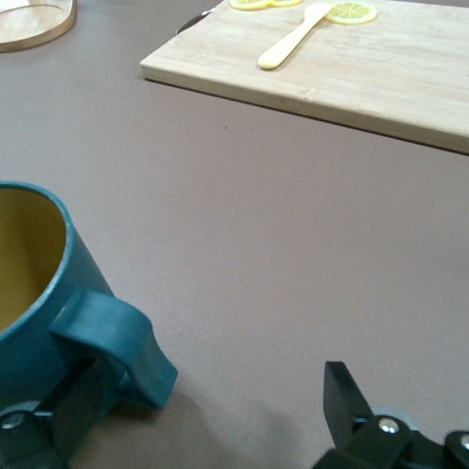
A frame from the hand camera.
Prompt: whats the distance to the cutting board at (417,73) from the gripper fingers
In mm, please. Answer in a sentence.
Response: It measures 322 mm.

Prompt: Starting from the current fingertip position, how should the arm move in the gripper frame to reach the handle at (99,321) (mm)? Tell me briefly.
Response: Estimate: 34 mm left, 39 mm up and 39 mm back.

